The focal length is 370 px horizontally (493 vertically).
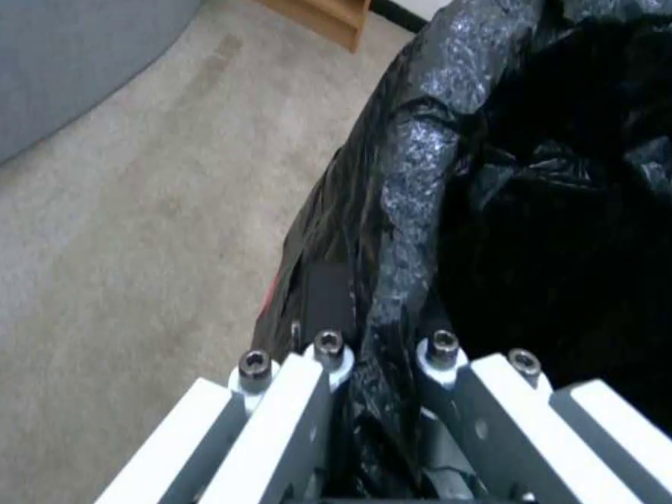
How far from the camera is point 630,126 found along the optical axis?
176mm

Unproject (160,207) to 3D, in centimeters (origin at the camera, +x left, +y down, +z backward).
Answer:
(27.3, -5.2, -57.1)

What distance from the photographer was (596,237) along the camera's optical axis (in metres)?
0.20

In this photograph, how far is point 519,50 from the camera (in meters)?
0.13

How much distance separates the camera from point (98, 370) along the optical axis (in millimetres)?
420

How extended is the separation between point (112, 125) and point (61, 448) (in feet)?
1.36

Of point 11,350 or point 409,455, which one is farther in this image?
point 11,350

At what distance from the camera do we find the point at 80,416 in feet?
1.28

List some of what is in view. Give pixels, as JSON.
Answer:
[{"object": "bag", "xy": [397, 287]}]

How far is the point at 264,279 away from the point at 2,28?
1.313 feet

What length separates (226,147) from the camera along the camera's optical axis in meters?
0.69

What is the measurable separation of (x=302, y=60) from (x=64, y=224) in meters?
0.65

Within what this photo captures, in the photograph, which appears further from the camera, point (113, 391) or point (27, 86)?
point (27, 86)

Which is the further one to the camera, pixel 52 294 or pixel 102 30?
pixel 102 30

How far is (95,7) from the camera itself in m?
0.56

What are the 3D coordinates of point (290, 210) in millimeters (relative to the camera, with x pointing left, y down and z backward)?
(80, -55, -663)

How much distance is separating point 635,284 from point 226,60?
0.84 meters

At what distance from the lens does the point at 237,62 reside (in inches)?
33.62
